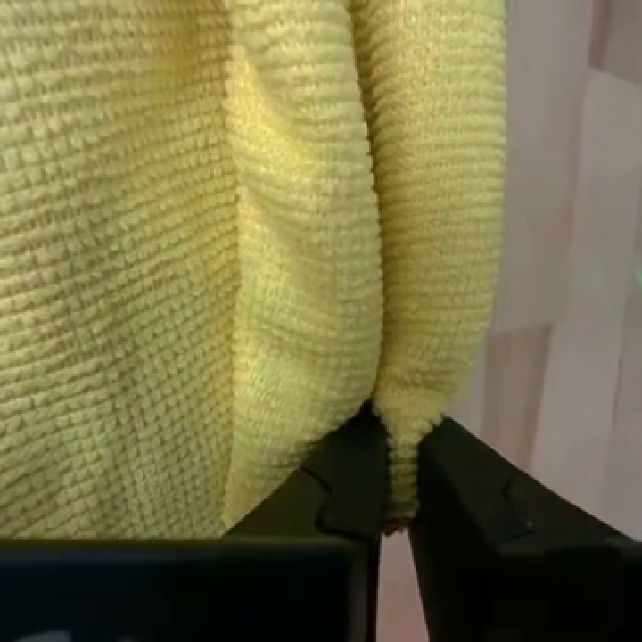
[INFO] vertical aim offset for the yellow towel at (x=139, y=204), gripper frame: Up by 4.4 centimeters.
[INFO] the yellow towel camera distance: 7.9 centimeters.
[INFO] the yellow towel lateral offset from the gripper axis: Left by 3.9 centimeters.
